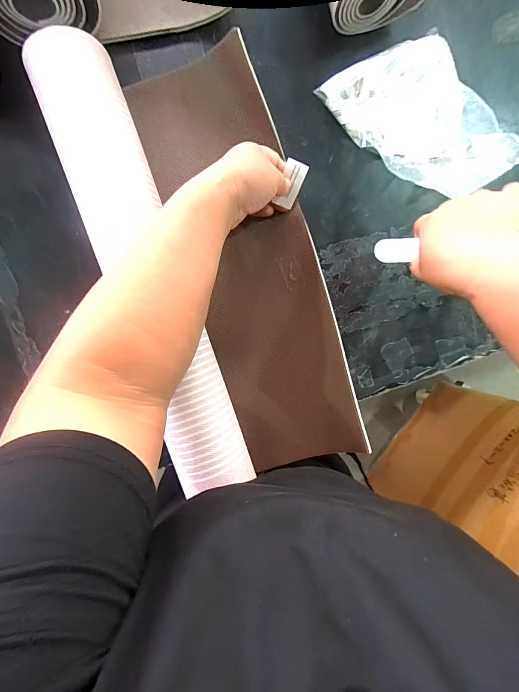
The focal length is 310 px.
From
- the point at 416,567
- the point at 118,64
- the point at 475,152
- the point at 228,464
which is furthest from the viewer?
the point at 475,152

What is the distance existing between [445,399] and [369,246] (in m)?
0.89

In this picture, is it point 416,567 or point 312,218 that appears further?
point 312,218

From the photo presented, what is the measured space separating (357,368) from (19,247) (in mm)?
441

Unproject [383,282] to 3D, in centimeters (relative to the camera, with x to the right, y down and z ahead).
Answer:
(16.8, -8.6, 42.3)

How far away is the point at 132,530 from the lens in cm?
17.0

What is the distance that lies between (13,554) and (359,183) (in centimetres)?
48.5

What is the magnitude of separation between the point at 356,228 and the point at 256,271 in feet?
0.49

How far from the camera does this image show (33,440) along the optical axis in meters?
0.18

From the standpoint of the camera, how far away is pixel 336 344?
36.2cm

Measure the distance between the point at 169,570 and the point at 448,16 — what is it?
689 millimetres

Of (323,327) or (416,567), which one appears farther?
(323,327)

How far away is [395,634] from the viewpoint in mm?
156

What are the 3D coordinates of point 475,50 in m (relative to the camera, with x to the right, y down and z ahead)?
(0.296, -0.405, 0.429)

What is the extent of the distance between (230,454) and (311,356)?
0.15m

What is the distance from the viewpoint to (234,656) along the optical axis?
13.2cm

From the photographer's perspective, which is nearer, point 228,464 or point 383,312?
point 228,464

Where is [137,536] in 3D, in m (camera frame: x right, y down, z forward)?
(-0.067, 0.105, 0.173)

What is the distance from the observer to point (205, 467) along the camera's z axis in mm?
321

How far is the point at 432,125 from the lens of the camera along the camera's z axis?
0.41m

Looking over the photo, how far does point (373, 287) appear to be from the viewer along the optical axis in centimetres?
42.1

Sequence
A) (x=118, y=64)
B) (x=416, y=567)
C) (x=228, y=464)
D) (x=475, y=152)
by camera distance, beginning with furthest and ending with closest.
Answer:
(x=475, y=152) → (x=118, y=64) → (x=228, y=464) → (x=416, y=567)

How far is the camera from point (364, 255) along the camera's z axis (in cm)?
41.9
